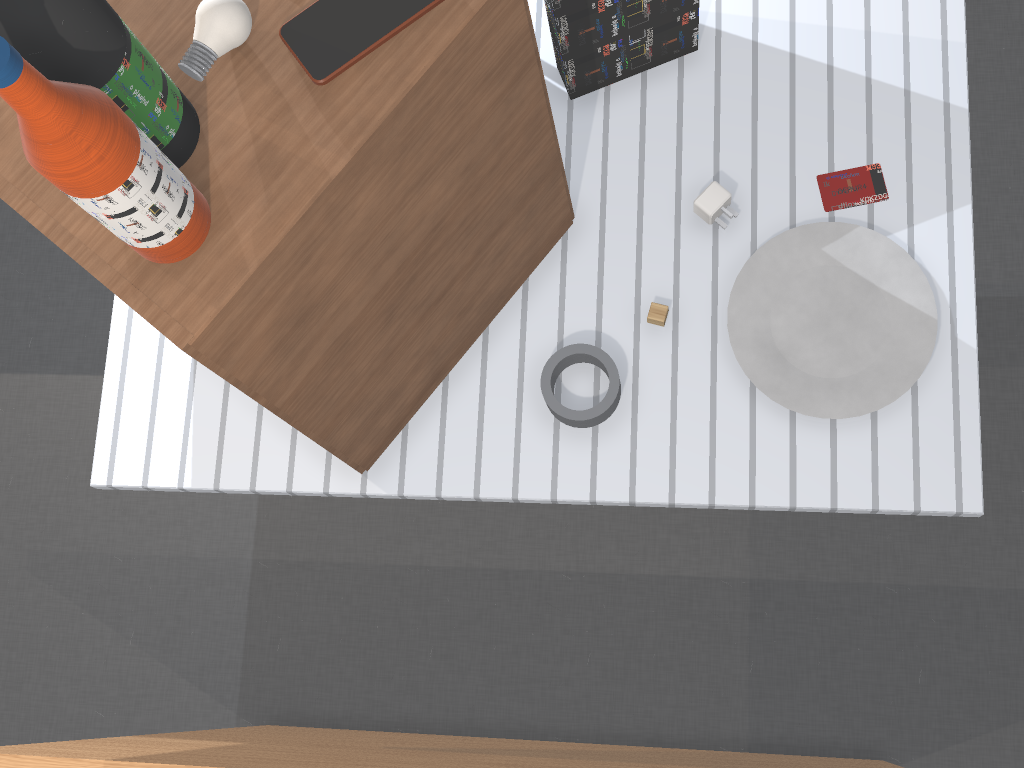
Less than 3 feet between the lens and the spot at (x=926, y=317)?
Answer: Nope
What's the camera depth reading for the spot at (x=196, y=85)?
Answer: 3.7 feet
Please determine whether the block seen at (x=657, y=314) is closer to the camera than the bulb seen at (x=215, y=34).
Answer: Nope
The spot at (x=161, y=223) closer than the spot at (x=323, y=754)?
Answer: Yep
